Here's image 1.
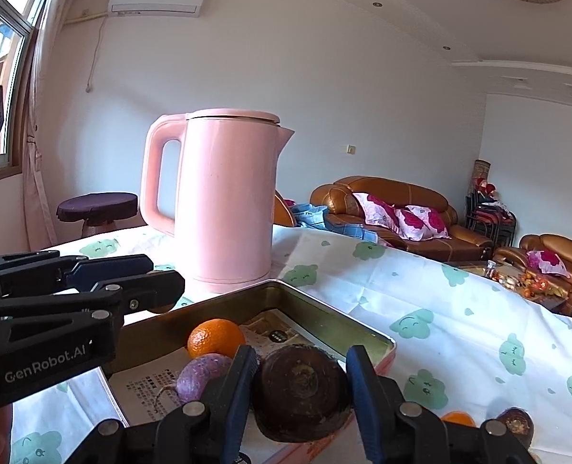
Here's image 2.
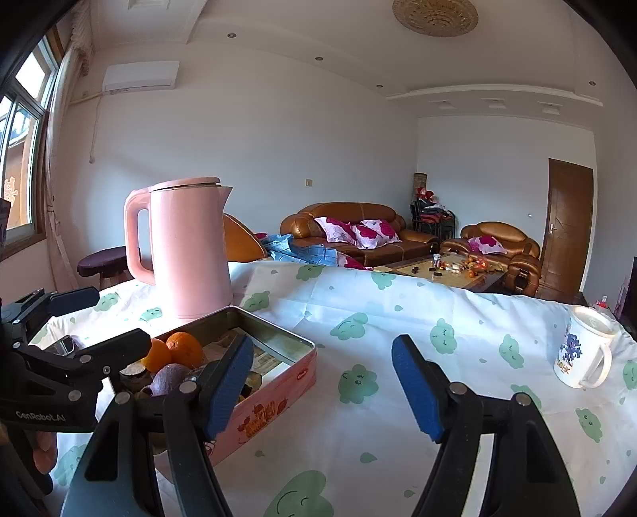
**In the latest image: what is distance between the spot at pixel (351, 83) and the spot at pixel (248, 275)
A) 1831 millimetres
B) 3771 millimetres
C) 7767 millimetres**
B) 3771 millimetres

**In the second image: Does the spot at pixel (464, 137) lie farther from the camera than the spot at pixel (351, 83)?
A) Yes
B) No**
A) Yes

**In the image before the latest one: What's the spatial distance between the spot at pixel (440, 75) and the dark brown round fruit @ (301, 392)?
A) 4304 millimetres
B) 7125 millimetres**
A) 4304 millimetres

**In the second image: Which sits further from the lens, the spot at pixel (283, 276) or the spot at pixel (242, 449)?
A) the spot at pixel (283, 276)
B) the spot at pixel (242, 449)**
A) the spot at pixel (283, 276)

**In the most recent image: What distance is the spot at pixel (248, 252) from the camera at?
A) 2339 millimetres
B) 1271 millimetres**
B) 1271 millimetres

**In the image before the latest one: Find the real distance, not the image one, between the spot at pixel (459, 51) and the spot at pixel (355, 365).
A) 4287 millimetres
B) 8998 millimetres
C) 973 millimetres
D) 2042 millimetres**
A) 4287 millimetres

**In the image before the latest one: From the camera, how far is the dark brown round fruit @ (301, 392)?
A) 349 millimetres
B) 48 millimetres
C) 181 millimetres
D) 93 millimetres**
D) 93 millimetres

